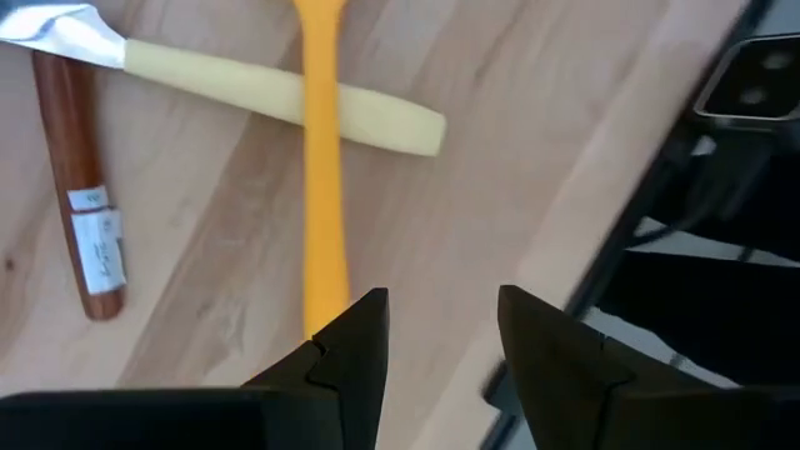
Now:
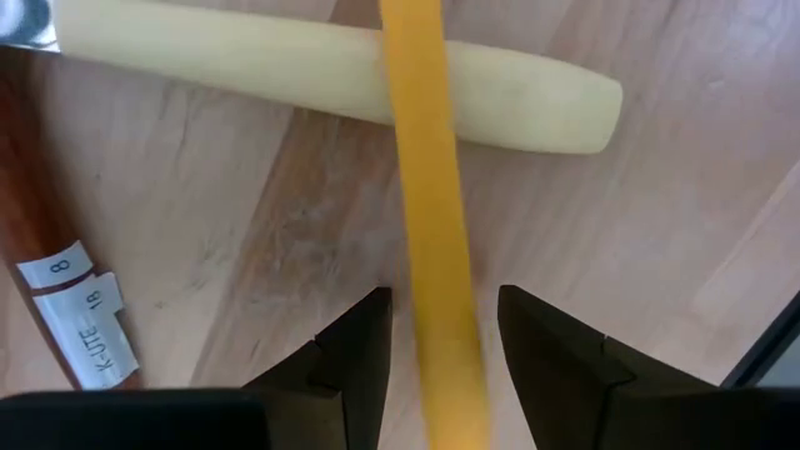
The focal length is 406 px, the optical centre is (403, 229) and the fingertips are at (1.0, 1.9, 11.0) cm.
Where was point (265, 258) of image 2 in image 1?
[223, 211]
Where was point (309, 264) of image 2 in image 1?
[252, 218]
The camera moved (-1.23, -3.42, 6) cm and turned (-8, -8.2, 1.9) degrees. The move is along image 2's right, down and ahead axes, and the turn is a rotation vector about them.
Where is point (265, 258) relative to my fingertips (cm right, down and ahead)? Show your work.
Match in image 1: (223, 211)
Lens distortion: small
Corrected for the turn = (223, 211) rotated by (8, 8.2, -1.9) degrees = (285, 161)
Disparity in y = 161 - 258 = -97 px
Pixels from centre = 161 - 229 = -68 px
Depth = (focal length · move down - pixels from centre · move ahead) / disparity = (406 · (-3.42) - (-68) · 6) / (-97) = (-1388.52 - (-408)) / (-97) = -980.52 / (-97) = 10.1 cm
Right of the camera = (x - centre x) · depth / focal length = (265 - 403) · 10.1 / 406 = -3.4 cm
Down from the camera = (y - centre y) · depth / focal length = (258 - 229) · 10.1 / 406 = 0.7 cm
From the fingertips = (right, down, depth) - fingertips = (-3.4, 0.7, 10.1) - (1.0, 1.9, 11.0) = (-4.4, -1.2, -0.9) cm
Between the fingers? maybe
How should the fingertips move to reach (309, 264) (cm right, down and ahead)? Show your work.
Match in image 1: (252, 218)
Lens distortion: small
Corrected for the turn = (252, 218) rotated by (8, 8.2, -1.9) degrees = (313, 166)
Disparity in y = 166 - 264 = -98 px
Pixels from centre = 166 - 229 = -63 px
Depth = (focal length · move down - pixels from centre · move ahead) / disparity = (406 · (-3.42) - (-63) · 6) / (-98) = (-1388.52 - (-378)) / (-98) = -1010.52 / (-98) = 10.3 cm
Right of the camera = (x - centre x) · depth / focal length = (309 - 403) · 10.3 / 406 = -2.4 cm
Down from the camera = (y - centre y) · depth / focal length = (264 - 229) · 10.3 / 406 = 0.9 cm
From the fingertips = (right, down, depth) - fingertips = (-2.4, 0.9, 10.3) - (1.0, 1.9, 11.0) = (-3.4, -1.0, -0.7) cm
Between the fingers? maybe
